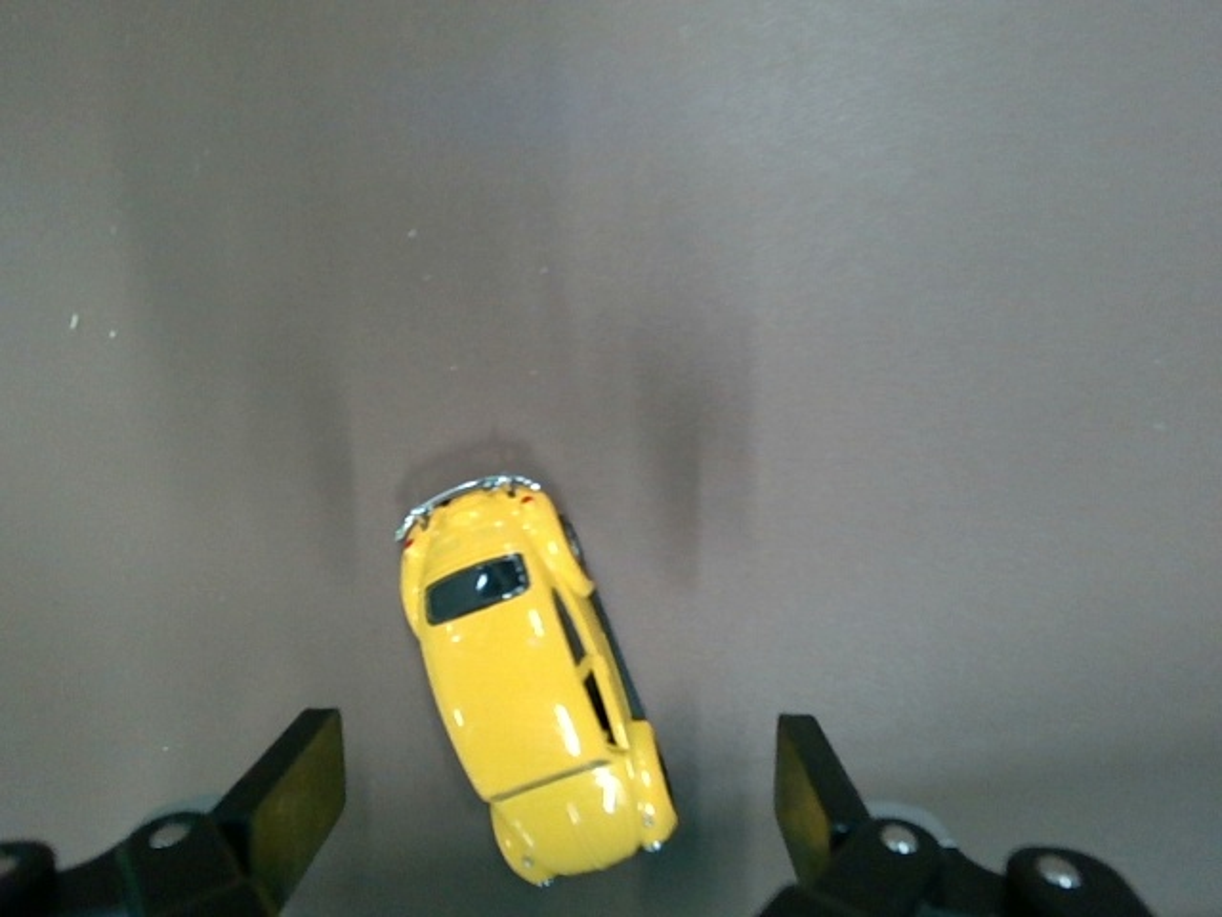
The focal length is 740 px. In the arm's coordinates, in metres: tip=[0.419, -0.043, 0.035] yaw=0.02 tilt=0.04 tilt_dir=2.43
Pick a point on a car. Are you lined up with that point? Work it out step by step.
Car: pixel (537, 698)
Where the gripper would land: (570, 712)
Gap right in the image: about -0.008 m
Gap up in the image: about 0.003 m
Image right, in the arm's axes = (cos(yaw), sin(yaw)) = (cos(0.02), sin(0.02)) = (1.000, 0.020)
Image up, in the arm's axes = (-sin(yaw), cos(yaw)) = (-0.020, 1.000)
Move = gap right * image right + gap up * image up = -0.008 * (1.000, 0.020) + 0.003 * (-0.020, 1.000) = (-0.008, 0.003) m
Goal = tip + move = (0.419, -0.043) + (-0.008, 0.003) = (0.411, -0.040) m
Length of the move = sqrt((-0.008)^2 + 0.003^2) = 0.009 m
Lined up (within 0.02 m)? 0.009 < 0.02, so yes
